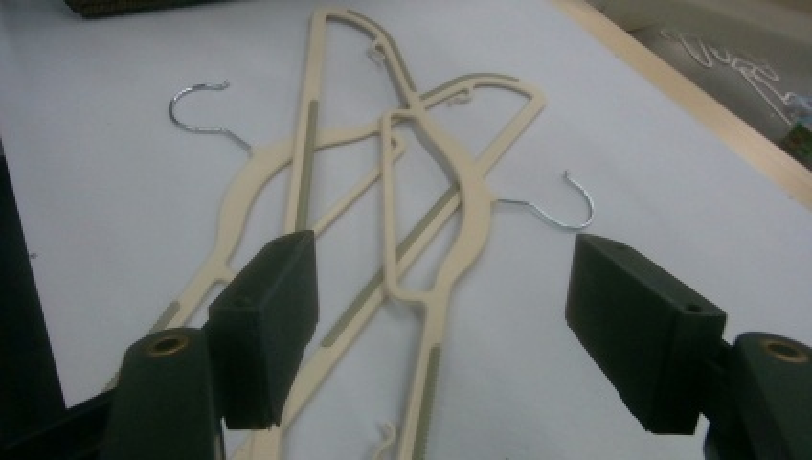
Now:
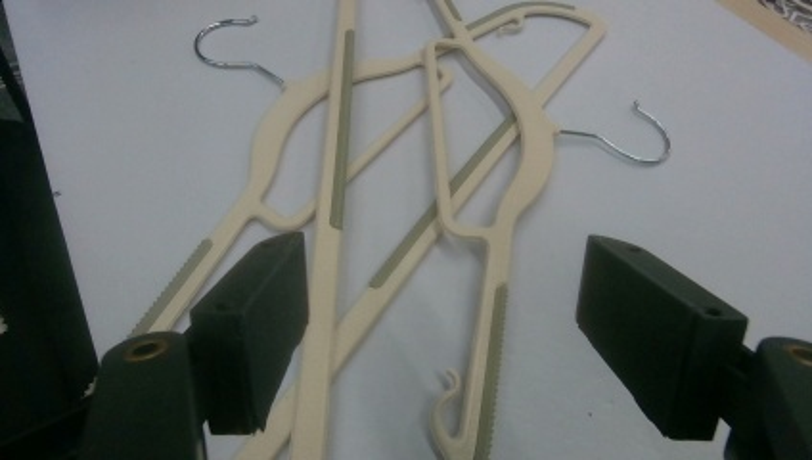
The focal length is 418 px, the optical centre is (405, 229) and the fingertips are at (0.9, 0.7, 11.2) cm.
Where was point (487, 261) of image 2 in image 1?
[425, 323]
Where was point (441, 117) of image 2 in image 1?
[392, 185]
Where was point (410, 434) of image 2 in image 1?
out of view
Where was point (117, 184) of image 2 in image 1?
[91, 246]
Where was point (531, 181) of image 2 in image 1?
[469, 246]
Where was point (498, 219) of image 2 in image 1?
[437, 283]
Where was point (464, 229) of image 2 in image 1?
[406, 293]
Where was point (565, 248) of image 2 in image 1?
[496, 309]
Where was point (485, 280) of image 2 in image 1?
[422, 341]
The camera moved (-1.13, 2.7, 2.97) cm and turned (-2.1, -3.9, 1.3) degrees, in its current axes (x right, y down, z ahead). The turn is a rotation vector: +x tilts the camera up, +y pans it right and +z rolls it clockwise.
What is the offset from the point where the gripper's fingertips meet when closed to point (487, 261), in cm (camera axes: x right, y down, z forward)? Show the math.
Same point in image 1: (425, 323)
Lens distortion: small
Corrected for the turn = (425, 323) rotated by (2.1, 3.9, -1.3) degrees = (455, 307)
Shift in y = 307 - 261 = 46 px
Pixels from centre = 307 - 229 = 78 px
Depth = (focal length · move down - pixels from centre · move ahead) / shift = (418 · 2.7 - 78 · 2.97) / 46 = (1128.6 - 231.66) / 46 = 896.94 / 46 = 19.5 cm
Right of the camera = (x - centre x) · depth / focal length = (487 - 405) · 19.5 / 418 = 3.8 cm
Down from the camera = (y - centre y) · depth / focal length = (261 - 229) · 19.5 / 418 = 1.5 cm
From the fingertips = (right, down, depth) - fingertips = (3.8, 1.5, 19.5) - (0.9, 0.7, 11.2) = (2.9, 0.8, 8.3) cm
Is that point where the fingertips would close? no
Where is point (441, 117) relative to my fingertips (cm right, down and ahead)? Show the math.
Same point in image 1: (392, 185)
Lens distortion: small
Corrected for the turn = (392, 185) rotated by (2.1, 3.9, -1.3) degrees = (419, 169)
Shift in y = 169 - 117 = 52 px
Pixels from centre = 169 - 229 = -60 px
Depth = (focal length · move down - pixels from centre · move ahead) / shift = (418 · 2.7 - (-60) · 2.97) / 52 = (1128.6 - (-178.2)) / 52 = 1306.8 / 52 = 25.1 cm
Right of the camera = (x - centre x) · depth / focal length = (441 - 405) · 25.1 / 418 = 2.2 cm
Down from the camera = (y - centre y) · depth / focal length = (117 - 229) · 25.1 / 418 = -6.7 cm
From the fingertips = (right, down, depth) - fingertips = (2.2, -6.7, 25.1) - (0.9, 0.7, 11.2) = (1.3, -7.4, 13.9) cm
Is that point where the fingertips would close? no
